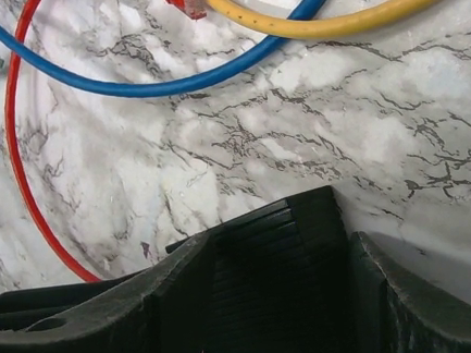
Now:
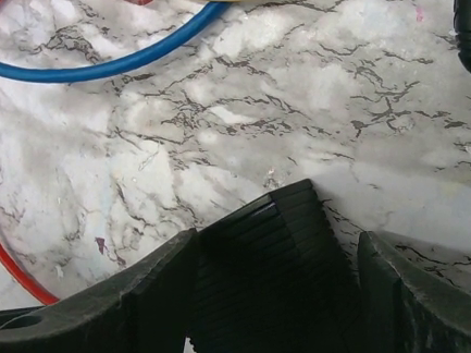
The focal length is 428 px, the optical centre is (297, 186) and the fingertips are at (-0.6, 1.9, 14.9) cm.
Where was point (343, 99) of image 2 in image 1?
[398, 156]
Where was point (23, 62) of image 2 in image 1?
[89, 63]
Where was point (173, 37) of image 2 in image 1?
[231, 66]
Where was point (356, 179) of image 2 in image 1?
[403, 240]
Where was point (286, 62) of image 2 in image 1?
[343, 106]
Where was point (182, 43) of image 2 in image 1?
[239, 71]
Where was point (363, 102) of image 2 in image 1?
[421, 163]
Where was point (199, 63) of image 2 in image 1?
[255, 92]
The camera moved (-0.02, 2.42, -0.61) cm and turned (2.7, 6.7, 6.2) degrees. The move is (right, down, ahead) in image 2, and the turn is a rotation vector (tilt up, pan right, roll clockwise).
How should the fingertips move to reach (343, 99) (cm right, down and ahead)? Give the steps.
Match in image 1: (398, 156)
Lens distortion: small
Corrected for the turn = (398, 156) rotated by (-2.7, -6.7, -6.2) degrees = (344, 169)
Shift in y = 169 - 99 = 70 px
Pixels from centre = 169 - 186 = -17 px
Depth = (focal length * move down - pixels from centre * move ahead) / shift = (428 * 2.42 - (-17) * (-0.61)) / 70 = (1035.76 - 10.37) / 70 = 1025.39 / 70 = 14.6 cm
Right of the camera = (x - centre x) * depth / focal length = (343 - 297) * 14.6 / 428 = 1.6 cm
Down from the camera = (y - centre y) * depth / focal length = (99 - 186) * 14.6 / 428 = -3.0 cm
From the fingertips = (right, down, depth) - fingertips = (1.6, -3.0, 14.6) - (-0.6, 1.9, 14.9) = (2.2, -4.9, -0.3) cm
Would the fingertips close on that exact spot? no
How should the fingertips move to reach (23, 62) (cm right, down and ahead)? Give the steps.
Match in image 1: (89, 63)
Lens distortion: small
Corrected for the turn = (89, 63) rotated by (-2.7, -6.7, -6.2) degrees = (14, 104)
Shift in y = 104 - 62 = 42 px
Pixels from centre = 104 - 186 = -82 px
Depth = (focal length * move down - pixels from centre * move ahead) / shift = (428 * 2.42 - (-82) * (-0.61)) / 42 = (1035.76 - 50.02) / 42 = 985.74 / 42 = 23.5 cm
Right of the camera ≈ -15.2 cm
Down from the camera ≈ -6.9 cm
From the fingertips = (right, down, depth) - fingertips = (-15.2, -6.9, 23.5) - (-0.6, 1.9, 14.9) = (-14.6, -8.8, 8.6) cm
Would the fingertips close on that exact spot? no
